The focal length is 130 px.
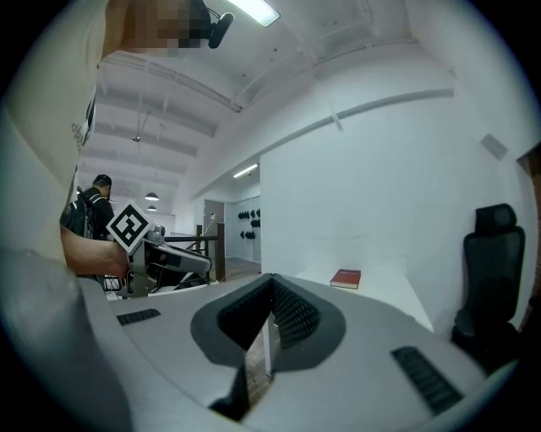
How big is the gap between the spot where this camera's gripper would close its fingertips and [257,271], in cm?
349.8

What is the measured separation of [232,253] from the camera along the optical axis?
16.084 ft

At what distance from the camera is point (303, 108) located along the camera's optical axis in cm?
112.5

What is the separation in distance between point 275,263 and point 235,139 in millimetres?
2071

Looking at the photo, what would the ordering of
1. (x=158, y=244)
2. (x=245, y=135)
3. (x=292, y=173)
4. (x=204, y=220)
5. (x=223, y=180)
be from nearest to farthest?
(x=158, y=244) → (x=292, y=173) → (x=245, y=135) → (x=223, y=180) → (x=204, y=220)

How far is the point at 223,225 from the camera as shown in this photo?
233.9 cm

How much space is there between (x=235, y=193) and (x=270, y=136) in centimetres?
387.0

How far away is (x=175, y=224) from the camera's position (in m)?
5.328

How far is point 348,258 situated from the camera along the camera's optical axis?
2.762 ft

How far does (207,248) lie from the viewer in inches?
82.78

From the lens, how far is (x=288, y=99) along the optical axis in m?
1.280

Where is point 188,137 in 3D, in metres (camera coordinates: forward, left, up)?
(2.951, 2.339, 2.209)

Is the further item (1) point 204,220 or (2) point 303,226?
(1) point 204,220

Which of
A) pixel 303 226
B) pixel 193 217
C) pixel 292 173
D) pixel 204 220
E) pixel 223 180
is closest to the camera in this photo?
pixel 303 226

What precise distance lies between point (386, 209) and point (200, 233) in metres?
3.695

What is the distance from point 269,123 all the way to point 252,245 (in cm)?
367.1

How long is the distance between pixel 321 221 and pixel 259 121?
1.627m

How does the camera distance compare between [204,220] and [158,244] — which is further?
[204,220]

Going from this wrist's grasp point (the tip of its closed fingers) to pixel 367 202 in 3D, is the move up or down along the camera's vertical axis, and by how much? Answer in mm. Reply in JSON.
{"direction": "up", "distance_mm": 146}

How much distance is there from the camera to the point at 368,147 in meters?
0.775

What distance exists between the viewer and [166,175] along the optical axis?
4.320 m

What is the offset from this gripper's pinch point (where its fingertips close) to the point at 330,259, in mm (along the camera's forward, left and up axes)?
(825, -493, -303)

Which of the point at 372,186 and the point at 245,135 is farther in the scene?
the point at 245,135

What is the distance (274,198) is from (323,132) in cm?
83.6

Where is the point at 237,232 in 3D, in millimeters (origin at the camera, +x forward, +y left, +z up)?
(4901, 1293, -690)

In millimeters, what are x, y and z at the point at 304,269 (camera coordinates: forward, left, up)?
(1071, -311, -491)

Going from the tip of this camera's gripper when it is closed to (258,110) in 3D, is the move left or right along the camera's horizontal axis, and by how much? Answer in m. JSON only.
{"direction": "left", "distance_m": 0.176}
